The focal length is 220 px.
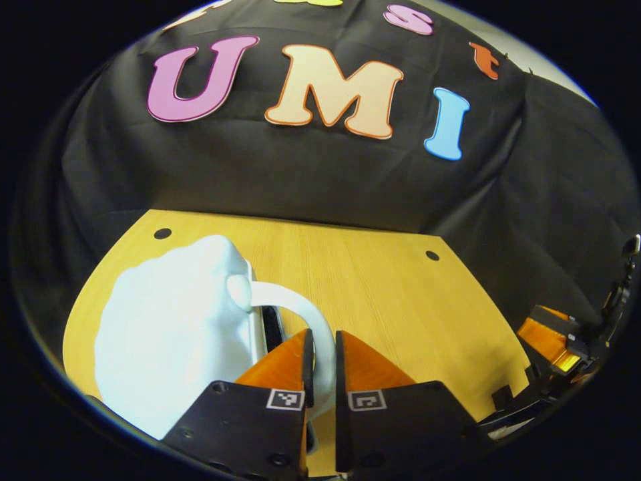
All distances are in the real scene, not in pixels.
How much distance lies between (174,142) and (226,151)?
0.16m

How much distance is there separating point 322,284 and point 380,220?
13.75 inches

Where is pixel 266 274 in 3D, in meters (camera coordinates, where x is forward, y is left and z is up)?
(0.445, 0.116, -0.082)

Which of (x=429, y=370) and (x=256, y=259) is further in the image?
(x=256, y=259)

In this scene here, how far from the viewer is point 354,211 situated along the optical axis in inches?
25.12

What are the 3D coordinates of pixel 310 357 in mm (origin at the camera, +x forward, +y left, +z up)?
(100, 6, -72)

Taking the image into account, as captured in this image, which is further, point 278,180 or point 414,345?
point 278,180

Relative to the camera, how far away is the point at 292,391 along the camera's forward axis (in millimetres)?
65

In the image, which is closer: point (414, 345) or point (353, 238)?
point (414, 345)

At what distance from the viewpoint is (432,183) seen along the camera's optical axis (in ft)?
1.94

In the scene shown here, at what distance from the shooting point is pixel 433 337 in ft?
1.22

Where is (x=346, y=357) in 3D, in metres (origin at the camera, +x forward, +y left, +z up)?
(0.100, -0.014, -0.073)

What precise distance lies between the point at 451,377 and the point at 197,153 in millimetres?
829

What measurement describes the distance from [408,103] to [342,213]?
1.389 feet

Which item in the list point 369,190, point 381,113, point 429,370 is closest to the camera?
point 429,370

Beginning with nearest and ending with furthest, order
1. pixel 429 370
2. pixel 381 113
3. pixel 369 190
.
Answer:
pixel 429 370 → pixel 381 113 → pixel 369 190

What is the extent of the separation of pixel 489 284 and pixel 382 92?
916mm

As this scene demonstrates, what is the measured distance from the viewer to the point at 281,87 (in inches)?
14.53

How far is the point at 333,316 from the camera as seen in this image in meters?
0.38

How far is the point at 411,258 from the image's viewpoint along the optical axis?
598 millimetres

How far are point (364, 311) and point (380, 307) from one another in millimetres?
42

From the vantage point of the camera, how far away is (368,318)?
39.3 centimetres

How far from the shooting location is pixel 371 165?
54.1cm
